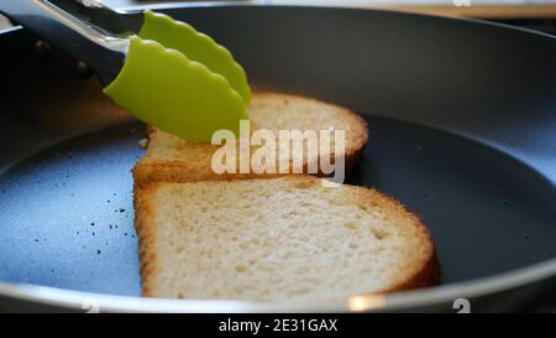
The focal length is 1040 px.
A ruler laid along the slice of toast at [278, 240] would read about 11 centimeters.
The slice of toast at [278, 240] is at a depth of 39 centimeters.
